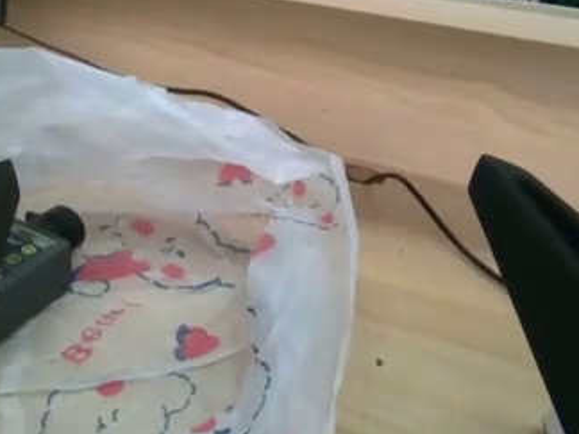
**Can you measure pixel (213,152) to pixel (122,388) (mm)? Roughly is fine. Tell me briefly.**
About 179mm.

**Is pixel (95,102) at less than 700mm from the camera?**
Yes

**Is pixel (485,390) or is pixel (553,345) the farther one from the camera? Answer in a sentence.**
Pixel (485,390) is deeper.

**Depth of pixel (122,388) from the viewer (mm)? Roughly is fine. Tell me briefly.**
289mm.

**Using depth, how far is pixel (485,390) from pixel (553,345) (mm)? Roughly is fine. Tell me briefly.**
About 269mm.

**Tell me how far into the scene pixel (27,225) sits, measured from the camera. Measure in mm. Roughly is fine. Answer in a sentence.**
It's 334mm away.

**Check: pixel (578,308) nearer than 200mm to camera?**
Yes

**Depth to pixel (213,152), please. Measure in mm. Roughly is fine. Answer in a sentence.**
I'd say 407mm.

